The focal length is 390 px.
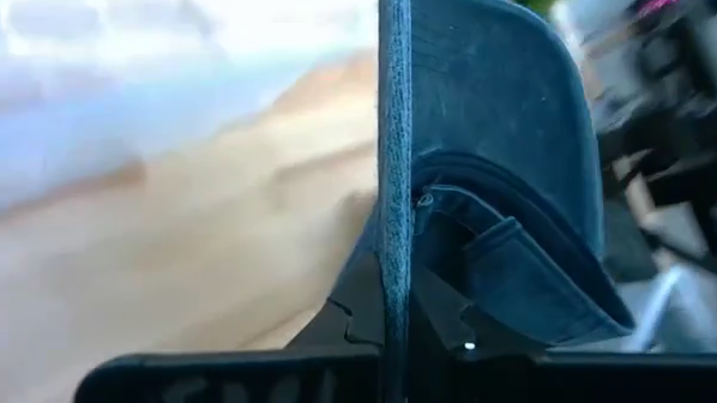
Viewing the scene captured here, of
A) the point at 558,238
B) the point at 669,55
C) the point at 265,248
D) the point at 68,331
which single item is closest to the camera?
the point at 558,238

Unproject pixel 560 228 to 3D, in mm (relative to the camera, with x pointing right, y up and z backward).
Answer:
(90, -12, -172)

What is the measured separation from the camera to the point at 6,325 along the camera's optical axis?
22.6 cm

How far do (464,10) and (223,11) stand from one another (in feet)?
0.878

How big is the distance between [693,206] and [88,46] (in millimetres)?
1095

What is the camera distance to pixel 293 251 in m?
0.338

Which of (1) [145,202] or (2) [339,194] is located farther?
(2) [339,194]

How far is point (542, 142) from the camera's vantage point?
18.3cm

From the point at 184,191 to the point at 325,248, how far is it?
12.9 centimetres

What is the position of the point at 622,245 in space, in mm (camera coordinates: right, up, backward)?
(419, -69, -611)

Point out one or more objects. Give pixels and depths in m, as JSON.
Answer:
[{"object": "blue hat", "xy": [392, 241], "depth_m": 0.087}]

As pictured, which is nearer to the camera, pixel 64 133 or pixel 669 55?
pixel 64 133

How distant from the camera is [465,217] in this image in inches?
6.41

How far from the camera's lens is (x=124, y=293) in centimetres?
26.2

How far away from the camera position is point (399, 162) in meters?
0.090

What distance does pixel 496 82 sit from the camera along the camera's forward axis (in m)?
0.183

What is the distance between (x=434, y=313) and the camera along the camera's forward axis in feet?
0.234

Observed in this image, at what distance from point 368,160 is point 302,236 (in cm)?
11.6
